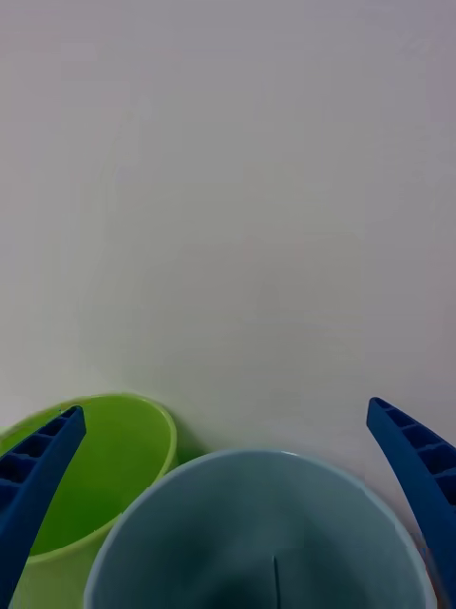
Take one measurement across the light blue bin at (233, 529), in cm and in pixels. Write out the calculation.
Physical span: about 15.9 cm
Edges: (112, 530), (404, 530)
Span in pixels = 404 - 112 = 292 px
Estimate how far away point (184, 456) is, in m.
0.34
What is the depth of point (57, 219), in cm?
30.4
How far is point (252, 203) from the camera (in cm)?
21.3
